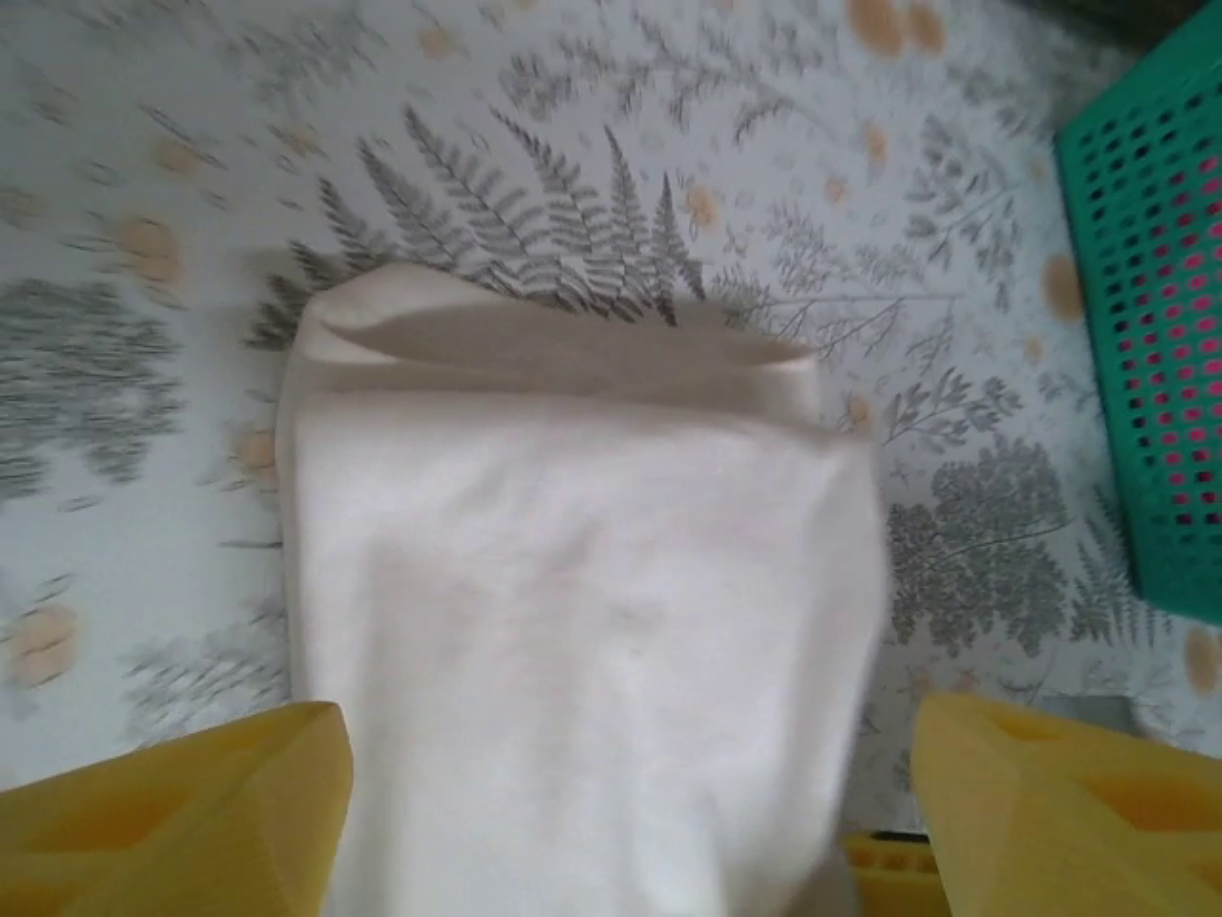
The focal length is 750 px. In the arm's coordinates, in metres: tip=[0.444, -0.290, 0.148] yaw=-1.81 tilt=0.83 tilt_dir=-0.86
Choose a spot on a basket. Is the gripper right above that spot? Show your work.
Basket: at (1138, 157)
Spot straight below the gripper: (398, 671)
Gap right in the picture ≈ 0.366 m
Gap up in the picture ≈ 0.239 m
Picture right, in the arm's axes = (cos(yaw), sin(yaw)) = (cos(-1.81), sin(-1.81)) = (-0.237, -0.972)
Picture up, in the arm's axes = (-sin(yaw), cos(yaw)) = (0.972, -0.237)
Move = gap right × picture right + gap up × picture up = 0.366 × (-0.237, -0.972) + 0.239 × (0.972, -0.237) = (0.146, -0.412) m
Target = tip + move = (0.444, -0.290) + (0.146, -0.412) = (0.590, -0.702) m
Distance to move = √(0.146² + (-0.412)²) = 0.437 m
Lined up (within 0.02 m)? 0.437 ≥ 0.02, so no
